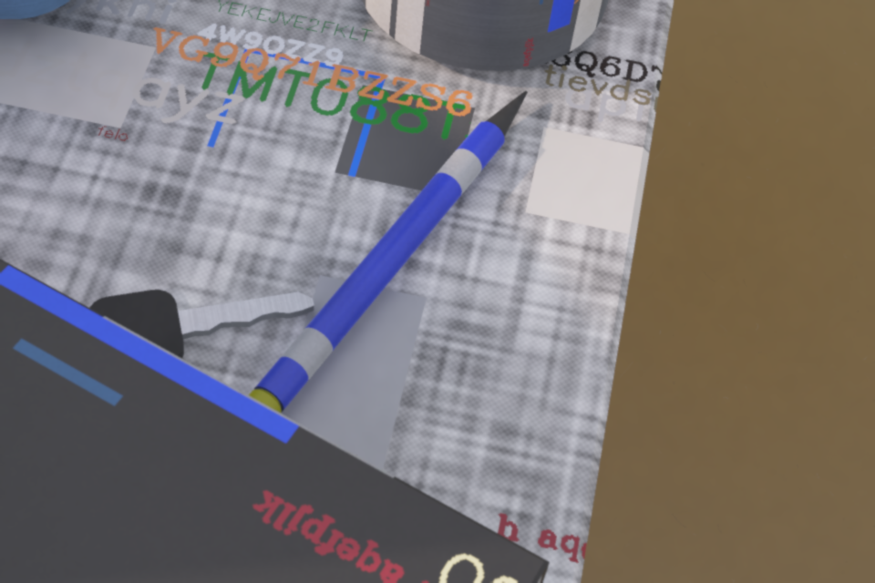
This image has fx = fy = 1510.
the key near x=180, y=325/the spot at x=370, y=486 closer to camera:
The spot at x=370, y=486
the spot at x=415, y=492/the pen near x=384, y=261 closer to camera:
The spot at x=415, y=492
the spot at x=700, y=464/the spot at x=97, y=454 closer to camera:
The spot at x=97, y=454
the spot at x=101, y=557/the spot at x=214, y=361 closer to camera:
The spot at x=101, y=557
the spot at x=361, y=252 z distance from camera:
15.2 in
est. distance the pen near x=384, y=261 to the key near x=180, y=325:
2.1 in
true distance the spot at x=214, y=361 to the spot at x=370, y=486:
4.6 in
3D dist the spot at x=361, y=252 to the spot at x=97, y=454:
5.5 in
